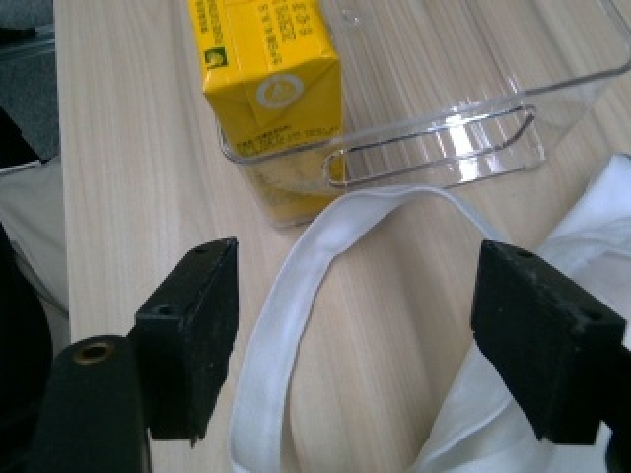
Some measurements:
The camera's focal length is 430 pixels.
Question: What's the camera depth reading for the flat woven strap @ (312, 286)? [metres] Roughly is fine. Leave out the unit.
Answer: 0.21

